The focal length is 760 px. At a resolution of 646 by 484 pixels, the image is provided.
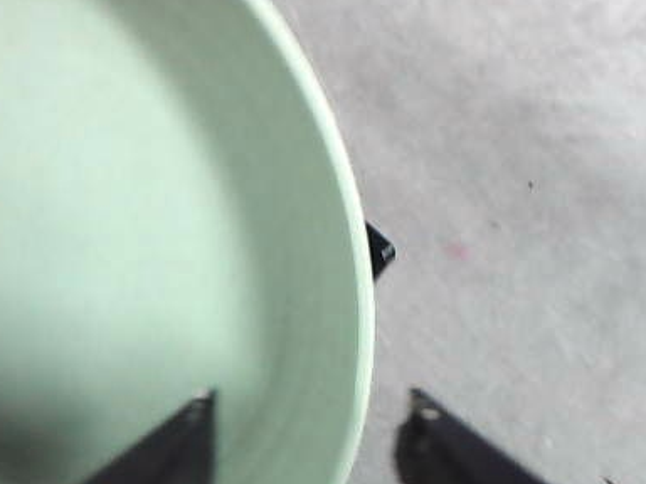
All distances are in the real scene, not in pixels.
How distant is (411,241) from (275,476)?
0.241m

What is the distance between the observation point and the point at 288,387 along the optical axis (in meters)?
0.182

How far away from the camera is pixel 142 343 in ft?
0.675

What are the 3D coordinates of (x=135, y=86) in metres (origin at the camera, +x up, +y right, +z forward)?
(0.040, -0.048, 0.195)

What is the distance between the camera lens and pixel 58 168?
205 millimetres

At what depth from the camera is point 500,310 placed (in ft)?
1.300

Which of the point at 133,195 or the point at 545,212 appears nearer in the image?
the point at 133,195

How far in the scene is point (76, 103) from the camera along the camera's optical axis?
7.88 inches

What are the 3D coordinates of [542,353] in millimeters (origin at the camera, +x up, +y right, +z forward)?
(-57, 111, 388)

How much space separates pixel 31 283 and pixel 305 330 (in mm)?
85

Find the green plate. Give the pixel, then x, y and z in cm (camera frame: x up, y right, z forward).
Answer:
(49, 227), at (0.4, -7.5, 20.9)

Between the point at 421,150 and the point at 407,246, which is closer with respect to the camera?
the point at 407,246

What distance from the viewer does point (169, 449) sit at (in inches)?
4.14

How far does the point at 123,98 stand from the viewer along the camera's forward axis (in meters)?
0.197

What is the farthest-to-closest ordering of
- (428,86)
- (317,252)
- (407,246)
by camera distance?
(428,86) > (407,246) > (317,252)

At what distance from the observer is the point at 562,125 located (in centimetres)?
52.2

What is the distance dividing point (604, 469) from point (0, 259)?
284mm

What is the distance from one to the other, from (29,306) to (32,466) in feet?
0.149
